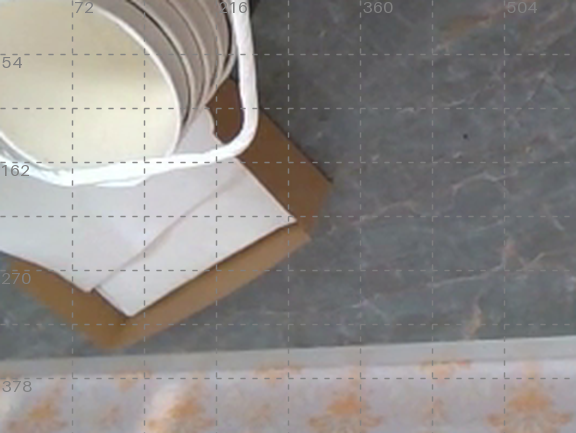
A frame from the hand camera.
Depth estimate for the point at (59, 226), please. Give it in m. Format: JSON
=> {"estimate_m": 0.613}
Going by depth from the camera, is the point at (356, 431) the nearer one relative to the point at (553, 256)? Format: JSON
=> {"estimate": false}
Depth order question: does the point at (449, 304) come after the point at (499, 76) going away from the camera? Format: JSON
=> {"estimate": true}
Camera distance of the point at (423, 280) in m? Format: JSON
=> {"estimate_m": 0.597}
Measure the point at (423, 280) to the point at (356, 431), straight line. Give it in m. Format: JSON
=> {"estimate_m": 0.136}
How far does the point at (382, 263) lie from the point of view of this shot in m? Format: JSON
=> {"estimate_m": 0.598}
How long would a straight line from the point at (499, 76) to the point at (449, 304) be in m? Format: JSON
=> {"estimate_m": 0.192}
